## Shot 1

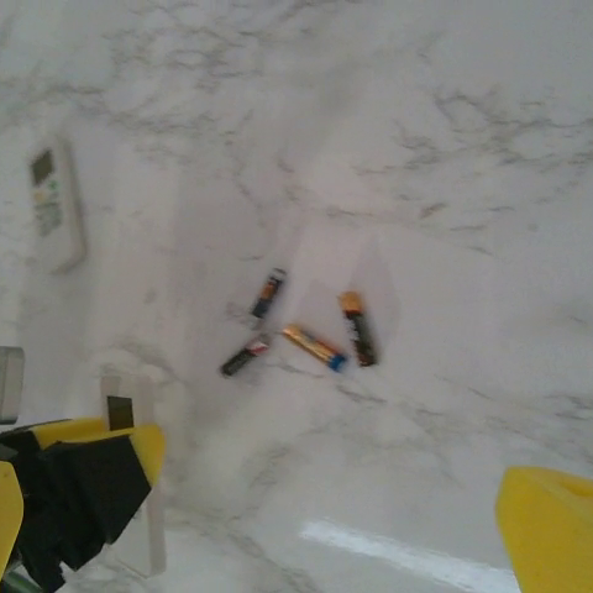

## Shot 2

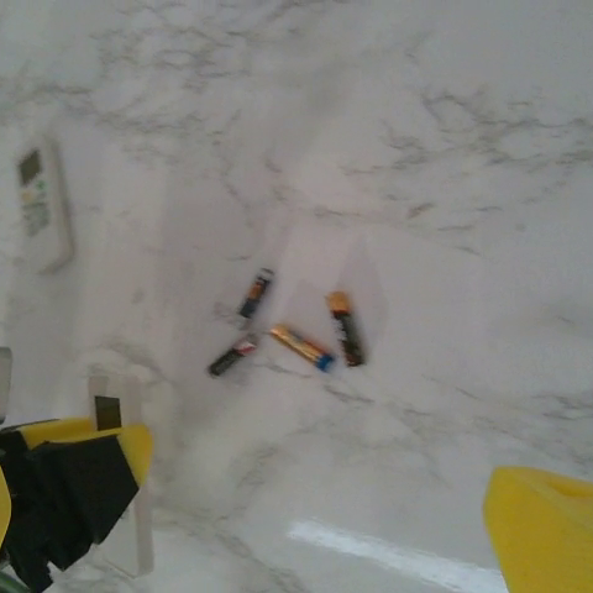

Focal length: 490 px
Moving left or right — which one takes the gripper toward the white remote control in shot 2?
left

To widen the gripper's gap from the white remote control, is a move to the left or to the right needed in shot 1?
right

